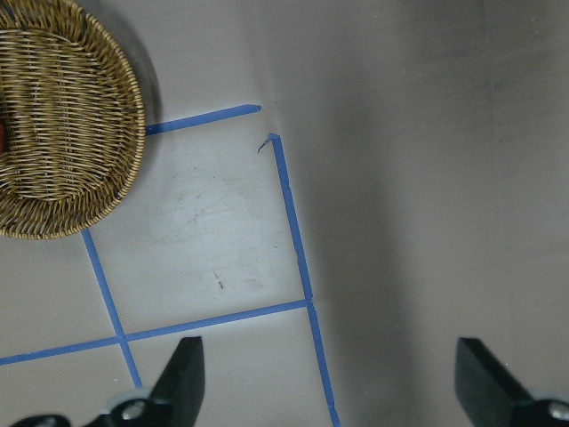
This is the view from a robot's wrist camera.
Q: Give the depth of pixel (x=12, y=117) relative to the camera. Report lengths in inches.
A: The depth is 17.2 in.
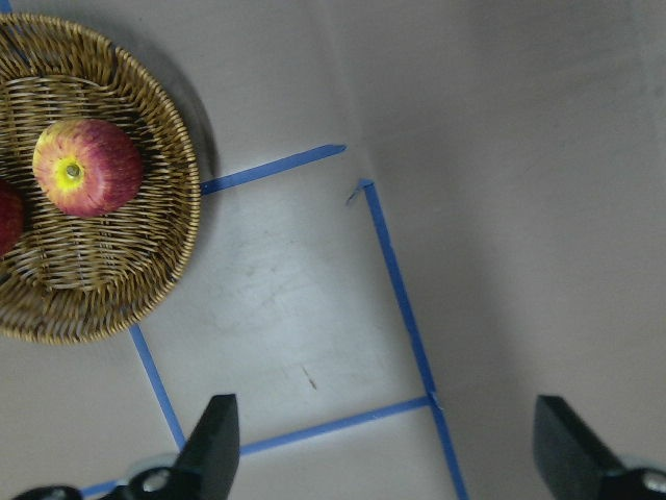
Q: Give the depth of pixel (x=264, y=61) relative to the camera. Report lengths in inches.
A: The depth is 15.1 in.
